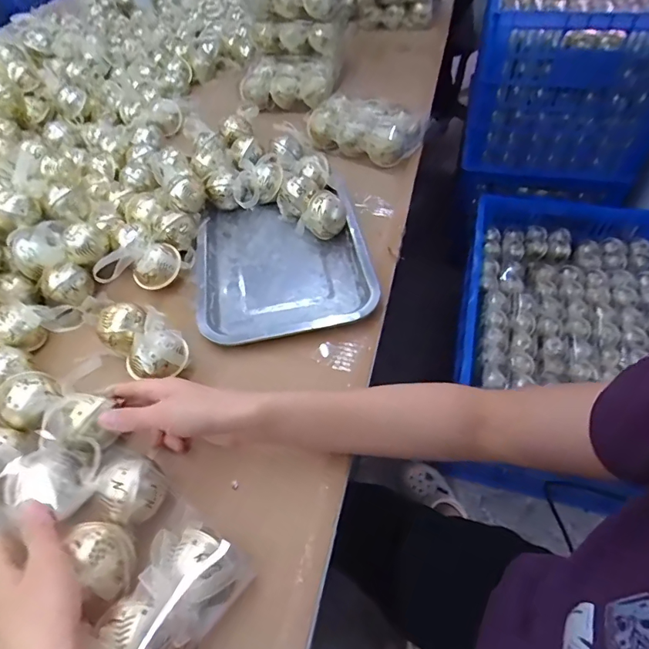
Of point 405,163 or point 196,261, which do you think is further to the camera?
point 405,163

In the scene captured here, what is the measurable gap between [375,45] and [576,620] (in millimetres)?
1289

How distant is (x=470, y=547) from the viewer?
0.623 m

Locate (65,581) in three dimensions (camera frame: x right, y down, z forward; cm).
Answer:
(-16.9, 16.7, 29.1)

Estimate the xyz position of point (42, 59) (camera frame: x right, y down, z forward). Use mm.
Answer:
(-541, -508, 859)

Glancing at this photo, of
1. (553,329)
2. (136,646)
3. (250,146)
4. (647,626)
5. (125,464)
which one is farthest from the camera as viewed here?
(553,329)

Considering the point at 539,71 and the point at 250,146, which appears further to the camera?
the point at 539,71

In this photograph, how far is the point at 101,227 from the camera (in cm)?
58.7

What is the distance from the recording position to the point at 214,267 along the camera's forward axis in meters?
0.579

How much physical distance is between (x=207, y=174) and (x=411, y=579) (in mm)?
644

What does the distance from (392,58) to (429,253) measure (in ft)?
2.257

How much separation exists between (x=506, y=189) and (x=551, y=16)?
47.4 centimetres

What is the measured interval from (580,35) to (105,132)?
1.103 meters

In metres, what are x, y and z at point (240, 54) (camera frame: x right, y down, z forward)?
(-0.177, -0.573, 0.950)

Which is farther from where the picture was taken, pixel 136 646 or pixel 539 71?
pixel 539 71

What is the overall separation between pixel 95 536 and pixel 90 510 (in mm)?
42

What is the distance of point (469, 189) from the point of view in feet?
4.808

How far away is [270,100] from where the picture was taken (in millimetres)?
841

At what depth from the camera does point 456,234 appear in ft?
5.316

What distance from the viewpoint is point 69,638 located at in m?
0.265

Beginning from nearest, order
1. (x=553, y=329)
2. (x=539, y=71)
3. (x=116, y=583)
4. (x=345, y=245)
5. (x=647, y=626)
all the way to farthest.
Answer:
(x=647, y=626)
(x=116, y=583)
(x=345, y=245)
(x=553, y=329)
(x=539, y=71)

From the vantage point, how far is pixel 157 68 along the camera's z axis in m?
0.939

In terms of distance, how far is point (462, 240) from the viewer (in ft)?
5.308
